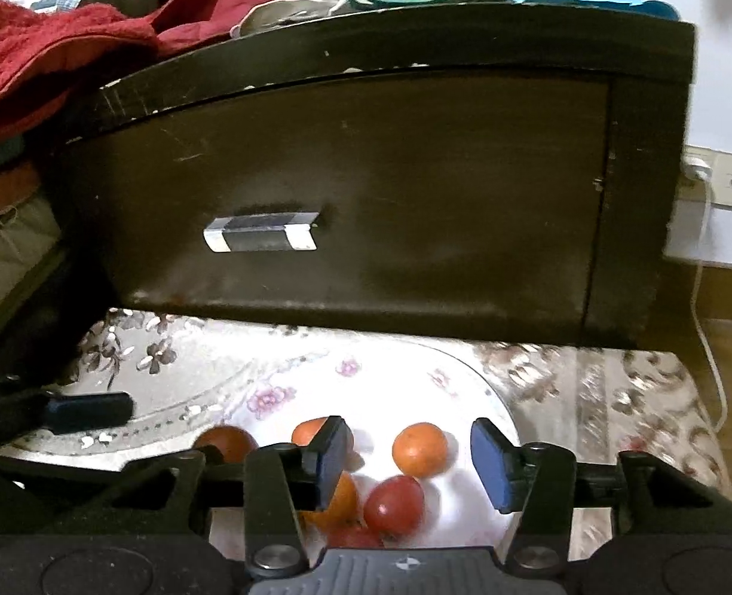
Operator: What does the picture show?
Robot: A gripper is held over a white floral plate of small red and orange round fruits or tomatoes, on a patterned surface in front of a dark wooden panel.
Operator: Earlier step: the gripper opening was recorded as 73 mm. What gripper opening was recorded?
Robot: 73 mm
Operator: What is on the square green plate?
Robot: The plate is actually round and white with pink flowers, and it holds small red and orange round items.
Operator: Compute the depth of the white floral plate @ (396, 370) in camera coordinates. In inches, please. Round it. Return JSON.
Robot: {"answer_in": 11}
